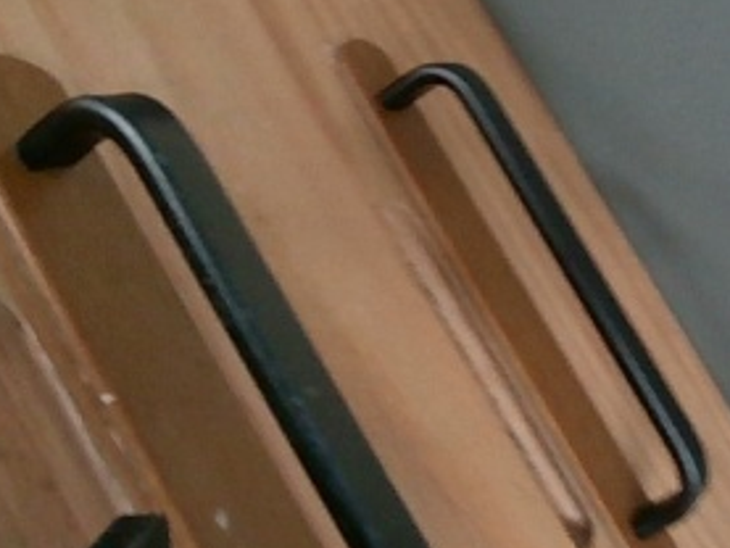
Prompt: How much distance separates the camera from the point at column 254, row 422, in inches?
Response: The depth is 8.5 in.

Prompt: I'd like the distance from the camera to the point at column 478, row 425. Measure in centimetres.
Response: Maybe 28.5 cm.

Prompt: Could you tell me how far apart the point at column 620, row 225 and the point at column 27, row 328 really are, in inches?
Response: Somewhere around 12.1 in.

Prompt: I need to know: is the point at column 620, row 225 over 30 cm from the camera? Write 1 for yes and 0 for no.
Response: 1

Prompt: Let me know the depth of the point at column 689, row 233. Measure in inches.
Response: That's 16.9 in.

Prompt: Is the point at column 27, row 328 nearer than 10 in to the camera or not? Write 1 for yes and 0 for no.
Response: 1

